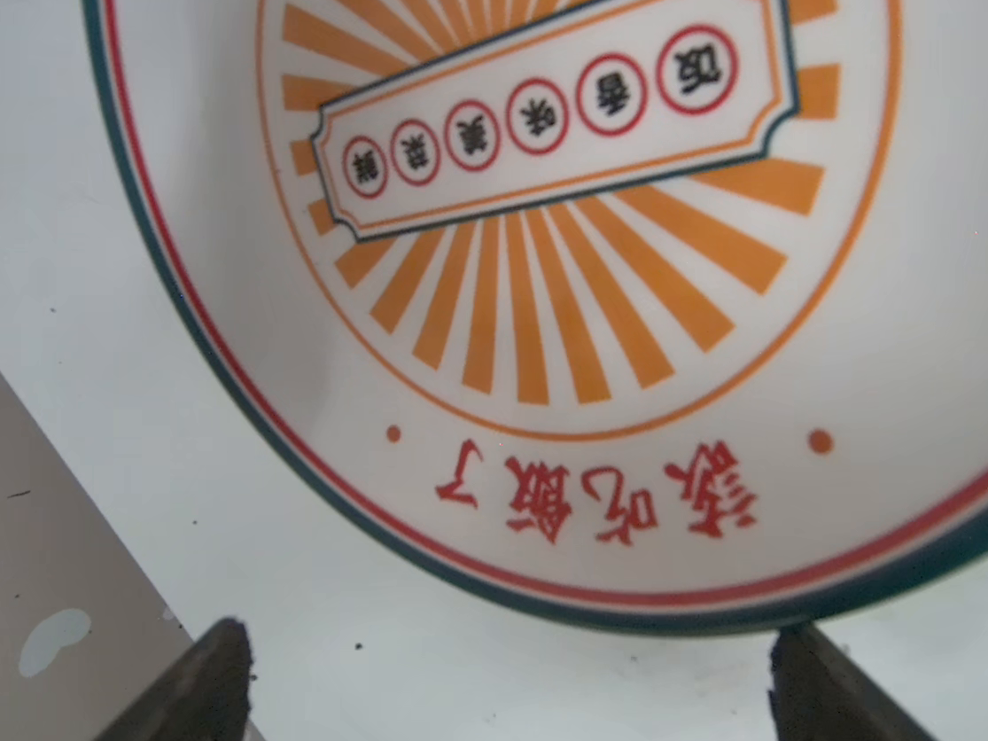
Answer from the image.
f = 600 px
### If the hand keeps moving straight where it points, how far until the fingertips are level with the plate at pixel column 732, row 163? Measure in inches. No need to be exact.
1 inch

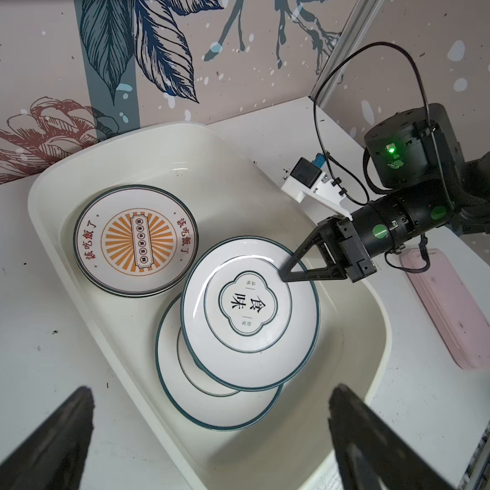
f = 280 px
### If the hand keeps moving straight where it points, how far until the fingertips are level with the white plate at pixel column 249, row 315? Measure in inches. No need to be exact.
9 inches

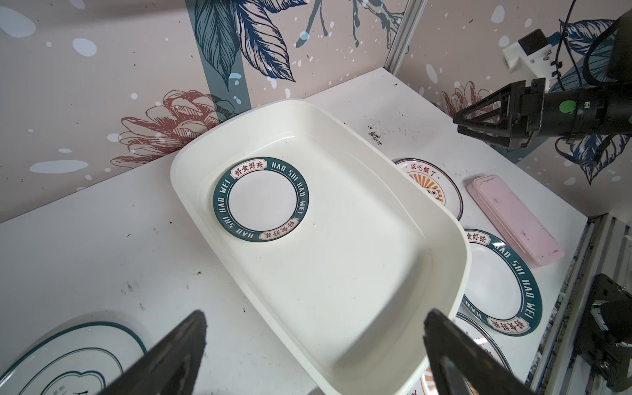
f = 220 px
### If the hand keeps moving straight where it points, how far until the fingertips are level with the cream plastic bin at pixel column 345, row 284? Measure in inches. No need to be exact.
8 inches

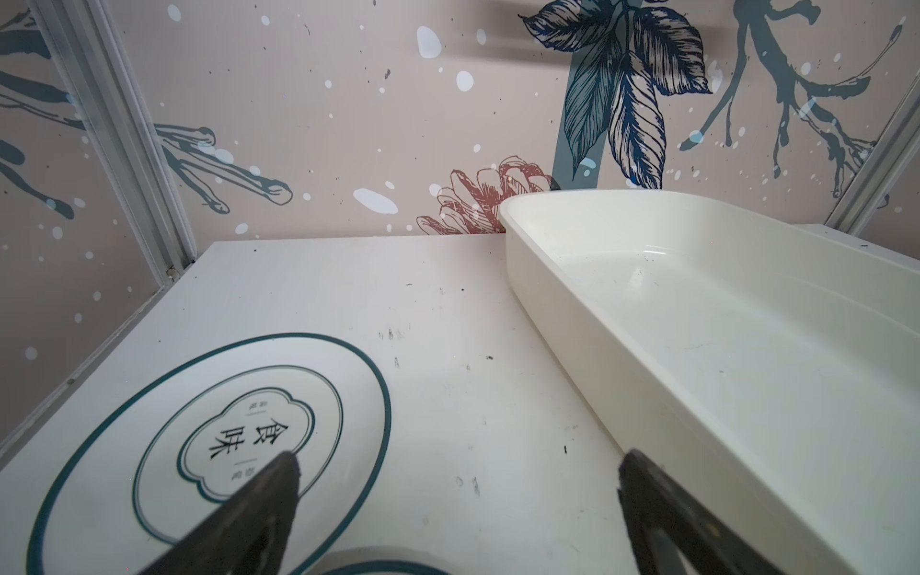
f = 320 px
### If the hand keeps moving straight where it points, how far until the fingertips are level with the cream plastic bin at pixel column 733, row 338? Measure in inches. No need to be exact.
8 inches

